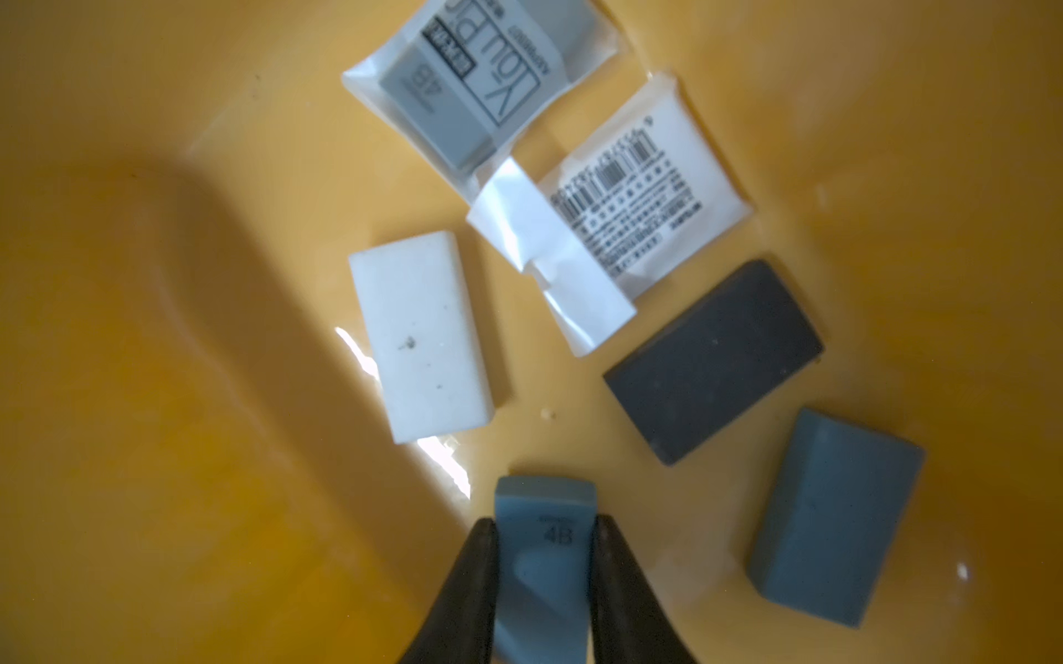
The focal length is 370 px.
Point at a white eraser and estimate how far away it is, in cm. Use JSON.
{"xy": [422, 337], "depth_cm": 8.8}
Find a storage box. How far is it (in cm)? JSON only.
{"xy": [173, 403], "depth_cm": 8.3}
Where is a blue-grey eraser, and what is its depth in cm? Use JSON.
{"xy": [544, 501], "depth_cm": 8.7}
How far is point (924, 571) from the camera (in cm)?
9.7
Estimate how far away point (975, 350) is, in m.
0.078
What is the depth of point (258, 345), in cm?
10.0
